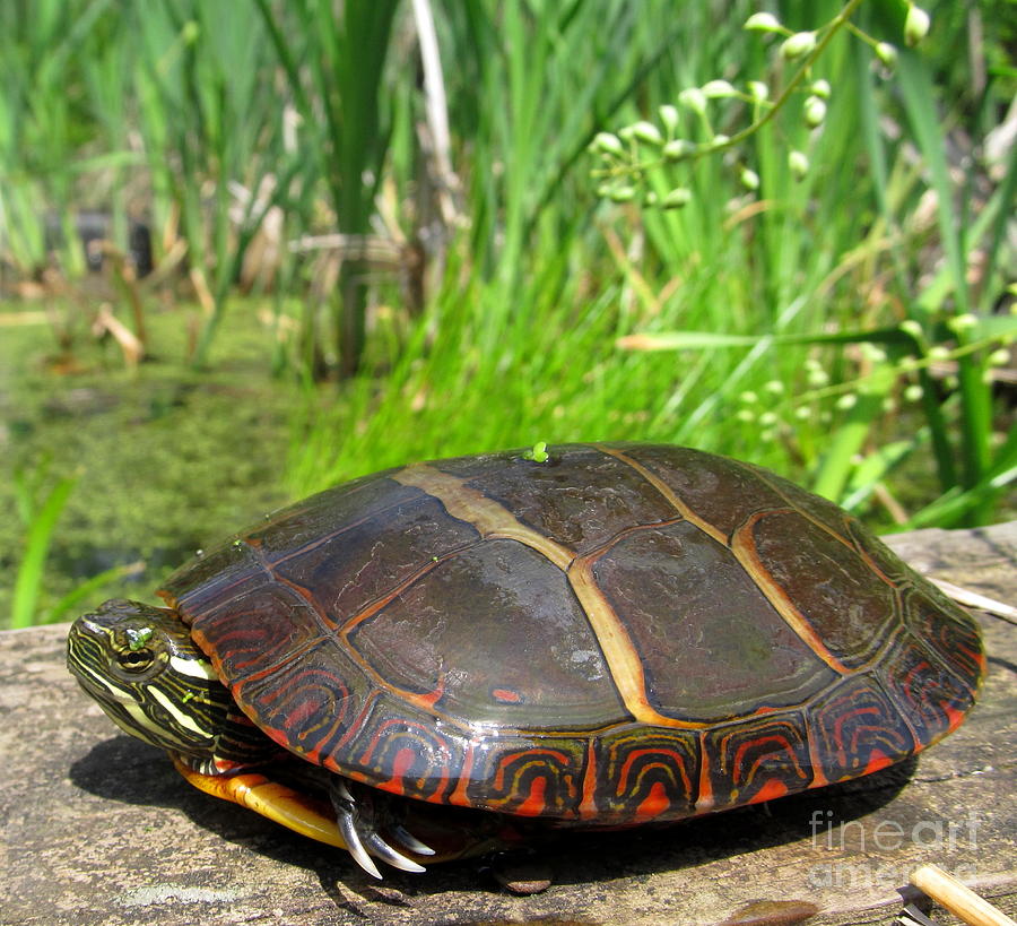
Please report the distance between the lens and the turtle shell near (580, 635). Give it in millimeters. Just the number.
254
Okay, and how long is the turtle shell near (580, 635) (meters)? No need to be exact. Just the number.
0.14
